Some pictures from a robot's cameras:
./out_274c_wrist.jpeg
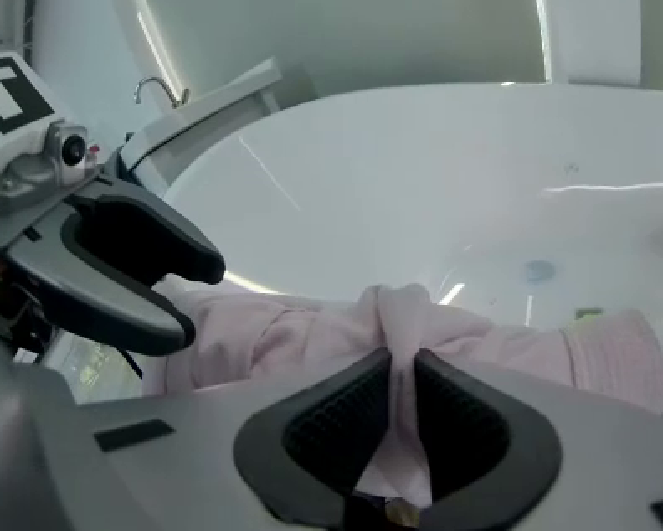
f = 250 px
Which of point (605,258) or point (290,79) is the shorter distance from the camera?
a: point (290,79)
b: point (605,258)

b

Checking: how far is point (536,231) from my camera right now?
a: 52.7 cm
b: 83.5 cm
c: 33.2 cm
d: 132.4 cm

a

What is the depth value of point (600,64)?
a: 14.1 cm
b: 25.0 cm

b

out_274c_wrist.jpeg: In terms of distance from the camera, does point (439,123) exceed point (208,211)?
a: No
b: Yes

b

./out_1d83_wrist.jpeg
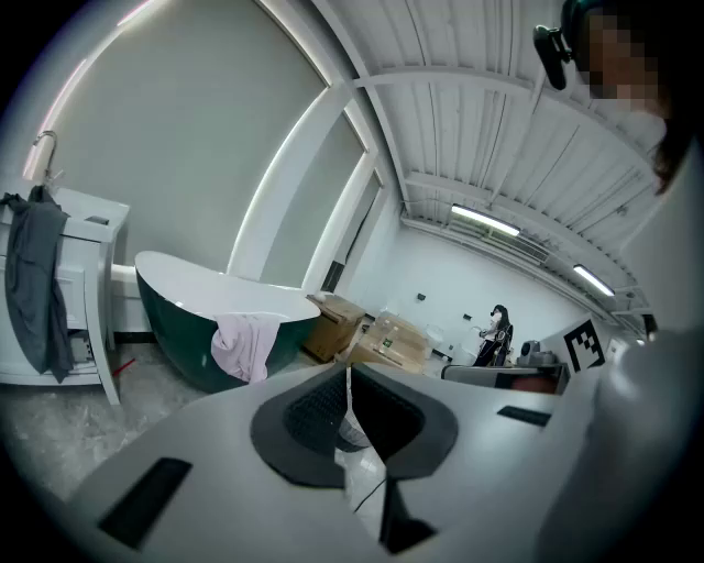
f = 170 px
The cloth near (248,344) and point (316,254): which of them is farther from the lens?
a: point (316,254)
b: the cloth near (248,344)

a

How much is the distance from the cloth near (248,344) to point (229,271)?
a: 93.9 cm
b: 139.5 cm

a

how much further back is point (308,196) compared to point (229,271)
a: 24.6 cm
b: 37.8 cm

b

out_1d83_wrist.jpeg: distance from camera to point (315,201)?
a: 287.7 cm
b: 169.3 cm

b

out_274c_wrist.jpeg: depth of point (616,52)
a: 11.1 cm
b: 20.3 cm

b

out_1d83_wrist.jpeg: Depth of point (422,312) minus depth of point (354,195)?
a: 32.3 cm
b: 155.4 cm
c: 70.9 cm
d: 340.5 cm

b

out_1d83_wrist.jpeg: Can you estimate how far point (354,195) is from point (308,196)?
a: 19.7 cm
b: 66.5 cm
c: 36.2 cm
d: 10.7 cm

b

